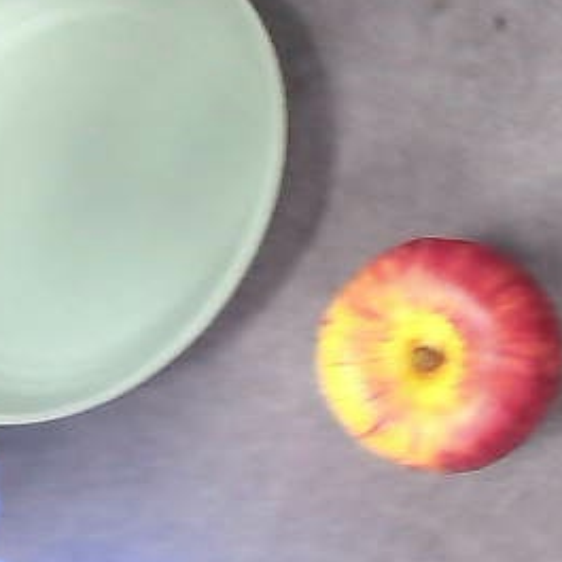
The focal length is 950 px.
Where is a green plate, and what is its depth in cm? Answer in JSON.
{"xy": [51, 174], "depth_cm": 39.2}
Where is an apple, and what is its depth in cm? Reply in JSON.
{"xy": [440, 355], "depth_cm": 26.5}
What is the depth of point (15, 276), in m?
0.387
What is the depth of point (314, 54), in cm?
36.8
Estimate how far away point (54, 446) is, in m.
0.365
